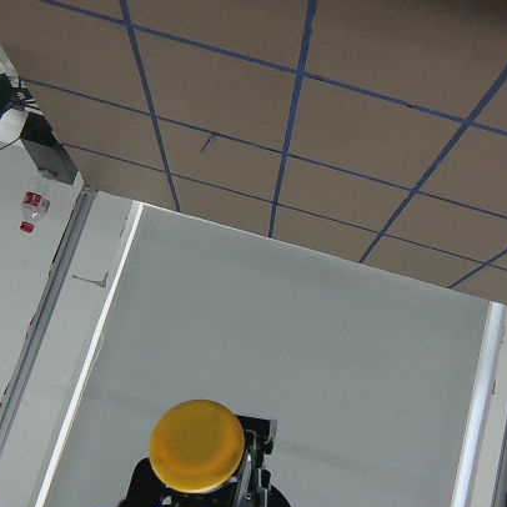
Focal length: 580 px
how wide the cap at (x=199, y=446) is? Answer: 5.3 cm.
How far away from the viewer does the cap at (x=199, y=446) sit? Answer: 31.5 cm.
